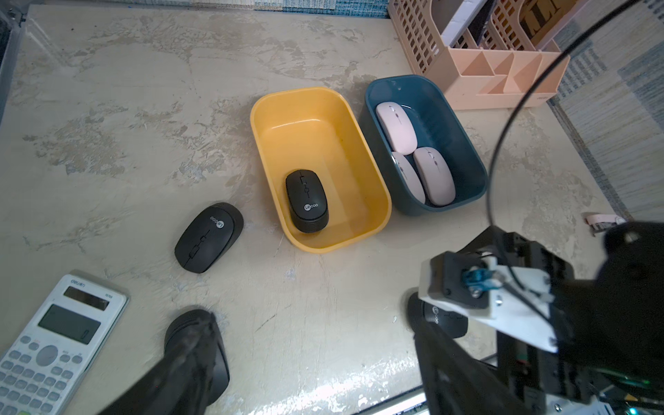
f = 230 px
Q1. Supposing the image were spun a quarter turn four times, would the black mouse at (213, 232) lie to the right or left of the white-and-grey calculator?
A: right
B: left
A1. A

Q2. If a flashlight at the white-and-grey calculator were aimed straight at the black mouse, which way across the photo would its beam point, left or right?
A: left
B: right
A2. B

